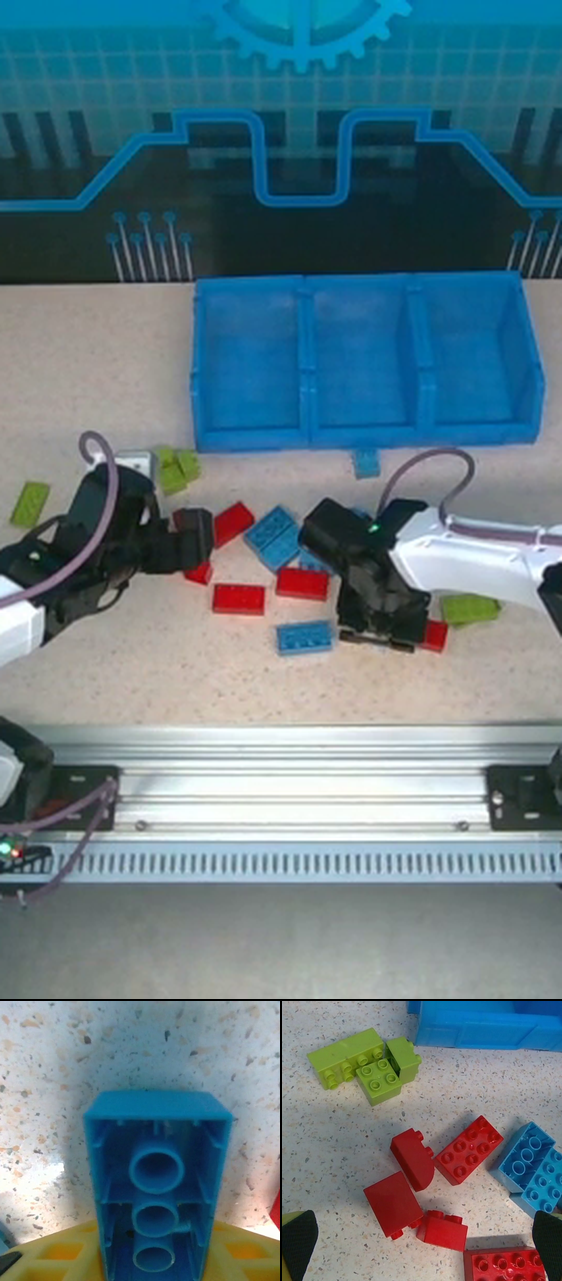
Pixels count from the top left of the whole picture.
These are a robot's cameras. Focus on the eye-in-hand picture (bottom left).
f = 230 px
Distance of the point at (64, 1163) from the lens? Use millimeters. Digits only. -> 81
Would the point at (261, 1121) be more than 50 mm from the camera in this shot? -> yes
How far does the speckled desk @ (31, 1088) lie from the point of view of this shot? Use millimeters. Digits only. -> 70
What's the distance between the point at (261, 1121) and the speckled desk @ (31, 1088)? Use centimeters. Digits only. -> 7.3
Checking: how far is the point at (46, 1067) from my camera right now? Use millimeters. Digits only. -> 67
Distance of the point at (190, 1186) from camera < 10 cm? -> yes
